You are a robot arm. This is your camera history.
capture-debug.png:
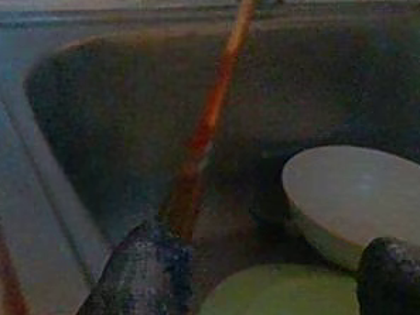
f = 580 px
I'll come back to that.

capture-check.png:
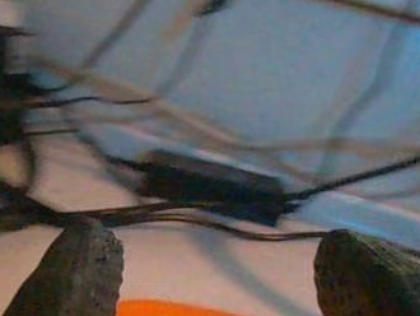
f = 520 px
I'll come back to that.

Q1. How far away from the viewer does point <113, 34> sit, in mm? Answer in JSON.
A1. {"result_mm": 512}

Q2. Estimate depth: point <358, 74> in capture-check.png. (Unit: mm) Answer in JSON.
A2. {"result_mm": 472}

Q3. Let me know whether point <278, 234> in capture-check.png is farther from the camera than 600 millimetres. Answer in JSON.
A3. {"result": false}

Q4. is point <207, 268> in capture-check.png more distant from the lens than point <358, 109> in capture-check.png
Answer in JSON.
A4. {"result": false}

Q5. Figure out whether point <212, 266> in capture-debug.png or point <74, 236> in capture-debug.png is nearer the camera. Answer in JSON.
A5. {"result": "point <74, 236> in capture-debug.png"}

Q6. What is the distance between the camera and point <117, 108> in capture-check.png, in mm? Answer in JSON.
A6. {"result_mm": 524}

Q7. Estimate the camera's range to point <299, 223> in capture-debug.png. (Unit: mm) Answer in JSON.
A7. {"result_mm": 466}

